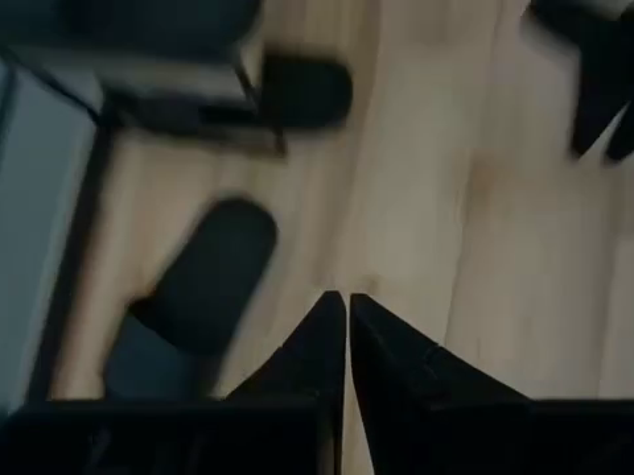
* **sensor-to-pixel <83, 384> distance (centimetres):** 44.5
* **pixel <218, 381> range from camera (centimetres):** 42.4
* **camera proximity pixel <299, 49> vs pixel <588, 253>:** pixel <588, 253>
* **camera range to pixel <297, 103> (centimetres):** 44.1
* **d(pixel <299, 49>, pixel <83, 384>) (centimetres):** 43.3
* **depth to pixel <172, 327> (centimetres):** 40.7
